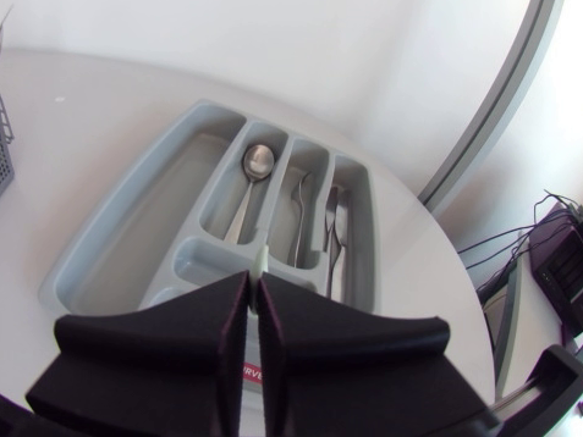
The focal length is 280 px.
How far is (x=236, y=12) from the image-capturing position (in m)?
0.493

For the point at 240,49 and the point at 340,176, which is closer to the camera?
the point at 340,176

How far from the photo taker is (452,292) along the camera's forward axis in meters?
0.388

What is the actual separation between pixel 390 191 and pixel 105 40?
2.615 ft

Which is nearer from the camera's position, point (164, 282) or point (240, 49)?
point (164, 282)

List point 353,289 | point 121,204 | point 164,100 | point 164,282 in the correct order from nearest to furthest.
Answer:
point 164,282 < point 121,204 < point 353,289 < point 164,100

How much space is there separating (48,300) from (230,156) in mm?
242

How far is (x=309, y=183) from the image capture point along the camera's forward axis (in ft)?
1.323

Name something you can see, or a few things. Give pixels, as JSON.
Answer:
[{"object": "utensil", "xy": [264, 258]}]

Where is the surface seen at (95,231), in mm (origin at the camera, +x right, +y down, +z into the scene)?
(-171, 14, 202)

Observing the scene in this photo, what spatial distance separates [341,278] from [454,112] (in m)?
0.620

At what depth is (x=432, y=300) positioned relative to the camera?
0.356m

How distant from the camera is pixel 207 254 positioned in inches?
9.34

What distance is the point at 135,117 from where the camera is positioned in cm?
38.7

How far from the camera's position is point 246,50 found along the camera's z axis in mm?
559

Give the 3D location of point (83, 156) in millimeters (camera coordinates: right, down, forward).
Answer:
(-276, -81, 290)

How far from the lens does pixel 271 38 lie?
53.9cm

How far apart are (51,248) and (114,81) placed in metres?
0.438
